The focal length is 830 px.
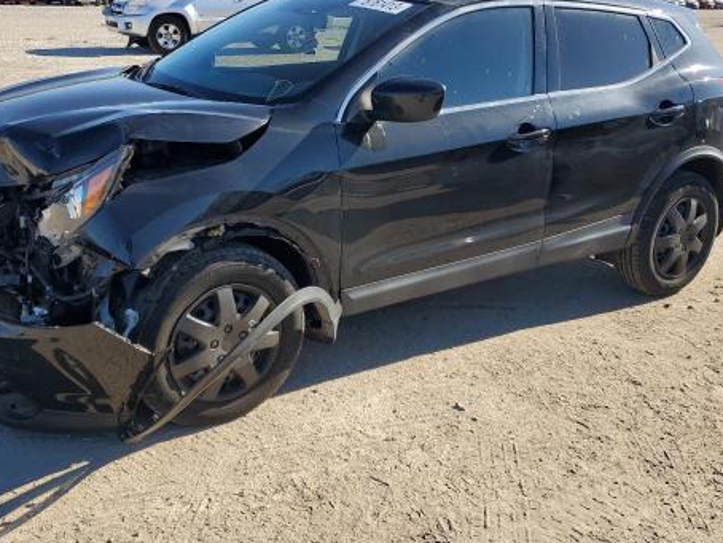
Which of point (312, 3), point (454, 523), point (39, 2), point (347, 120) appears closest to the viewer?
point (454, 523)

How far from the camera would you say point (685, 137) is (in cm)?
490

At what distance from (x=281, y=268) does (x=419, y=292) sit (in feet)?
2.77

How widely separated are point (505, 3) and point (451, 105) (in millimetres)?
684

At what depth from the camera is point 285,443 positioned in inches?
136

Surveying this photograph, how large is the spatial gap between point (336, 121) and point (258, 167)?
44 centimetres

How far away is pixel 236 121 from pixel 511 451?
69.7 inches

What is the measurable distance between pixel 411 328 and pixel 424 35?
158 cm

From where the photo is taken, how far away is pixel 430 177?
3857 millimetres

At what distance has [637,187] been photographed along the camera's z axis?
4.77m

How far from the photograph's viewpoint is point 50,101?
3630mm

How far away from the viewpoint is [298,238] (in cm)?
351

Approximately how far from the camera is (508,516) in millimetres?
3107

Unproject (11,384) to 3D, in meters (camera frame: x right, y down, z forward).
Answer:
(-1.28, 0.41, 3.01)

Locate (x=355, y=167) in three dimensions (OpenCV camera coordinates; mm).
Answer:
(-25, -451, 3616)

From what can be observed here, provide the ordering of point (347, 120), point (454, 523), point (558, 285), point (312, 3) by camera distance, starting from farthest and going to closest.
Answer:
point (558, 285)
point (312, 3)
point (347, 120)
point (454, 523)

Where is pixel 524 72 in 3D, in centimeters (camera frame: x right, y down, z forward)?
(83, -101, 424)

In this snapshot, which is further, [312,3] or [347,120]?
[312,3]

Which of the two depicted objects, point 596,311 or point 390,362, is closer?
point 390,362

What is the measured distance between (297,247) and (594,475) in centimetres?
151

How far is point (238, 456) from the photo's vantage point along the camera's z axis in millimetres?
3348

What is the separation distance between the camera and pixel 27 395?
3.05 meters

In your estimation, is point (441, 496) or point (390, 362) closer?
point (441, 496)
